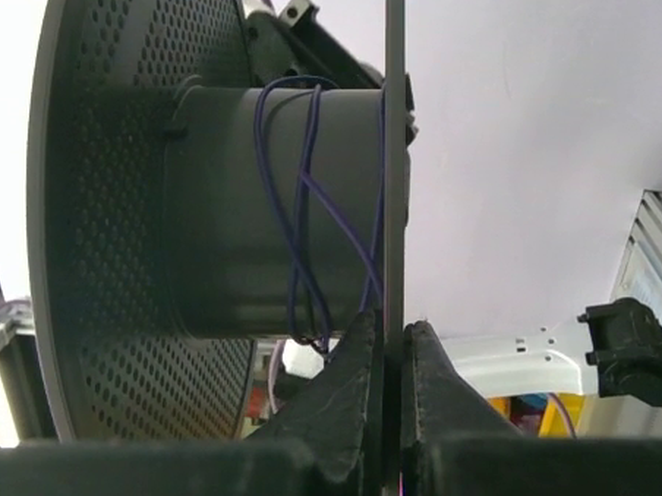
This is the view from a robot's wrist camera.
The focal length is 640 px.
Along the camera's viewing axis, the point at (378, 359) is 109 mm out.
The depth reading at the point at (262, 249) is 171 mm.
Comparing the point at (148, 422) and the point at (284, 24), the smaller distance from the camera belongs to the point at (148, 422).
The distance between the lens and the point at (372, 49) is 770 mm.
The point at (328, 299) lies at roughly 173 mm from the camera.
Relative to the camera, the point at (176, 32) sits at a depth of 171 mm.
